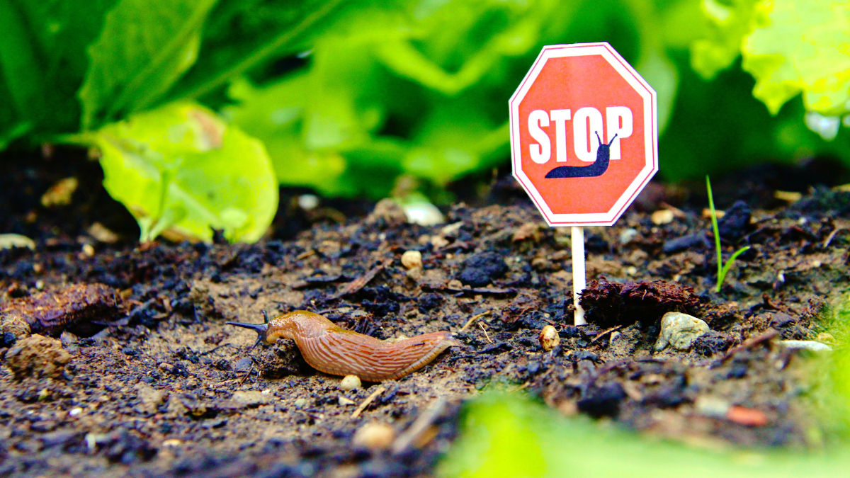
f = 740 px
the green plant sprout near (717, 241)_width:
1.1 cm
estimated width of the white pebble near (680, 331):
1.4 cm
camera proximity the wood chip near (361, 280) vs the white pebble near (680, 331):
the white pebble
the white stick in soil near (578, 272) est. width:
0.3 cm
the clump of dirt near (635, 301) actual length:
3.3 cm
